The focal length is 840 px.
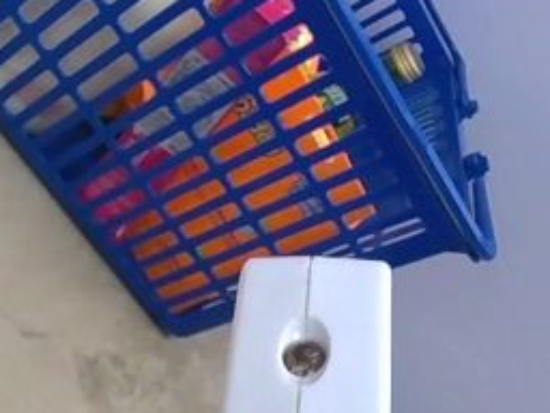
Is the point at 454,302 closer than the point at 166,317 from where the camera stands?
No

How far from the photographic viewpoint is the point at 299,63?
420 millimetres

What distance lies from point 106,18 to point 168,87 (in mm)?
43

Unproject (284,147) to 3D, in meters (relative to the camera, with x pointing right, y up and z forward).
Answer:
(0.006, 0.029, 0.444)

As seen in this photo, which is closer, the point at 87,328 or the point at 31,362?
the point at 31,362

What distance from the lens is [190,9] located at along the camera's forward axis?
426 millimetres

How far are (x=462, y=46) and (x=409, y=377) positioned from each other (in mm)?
318

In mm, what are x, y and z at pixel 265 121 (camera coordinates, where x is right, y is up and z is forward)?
(-4, 42, 440)

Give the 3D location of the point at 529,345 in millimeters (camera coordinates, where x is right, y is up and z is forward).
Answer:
(237, -128, 753)

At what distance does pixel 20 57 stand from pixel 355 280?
39.2cm

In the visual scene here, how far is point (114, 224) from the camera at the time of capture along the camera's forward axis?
49.4 centimetres

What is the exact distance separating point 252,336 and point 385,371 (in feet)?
0.053

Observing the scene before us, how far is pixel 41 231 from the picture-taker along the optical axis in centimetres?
47.3

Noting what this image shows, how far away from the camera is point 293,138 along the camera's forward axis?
0.440 m

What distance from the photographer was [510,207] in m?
0.768

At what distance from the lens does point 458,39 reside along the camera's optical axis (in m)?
0.799

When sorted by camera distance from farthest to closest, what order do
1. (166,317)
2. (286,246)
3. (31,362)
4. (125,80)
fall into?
1. (166,317)
2. (286,246)
3. (125,80)
4. (31,362)

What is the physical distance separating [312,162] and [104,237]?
13.6 centimetres

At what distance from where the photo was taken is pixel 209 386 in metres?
0.542

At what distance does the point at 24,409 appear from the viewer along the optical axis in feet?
1.289

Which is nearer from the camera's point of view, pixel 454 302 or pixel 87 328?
pixel 87 328

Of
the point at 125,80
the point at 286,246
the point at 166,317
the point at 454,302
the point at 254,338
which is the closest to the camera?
the point at 254,338

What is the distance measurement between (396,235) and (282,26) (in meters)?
0.126
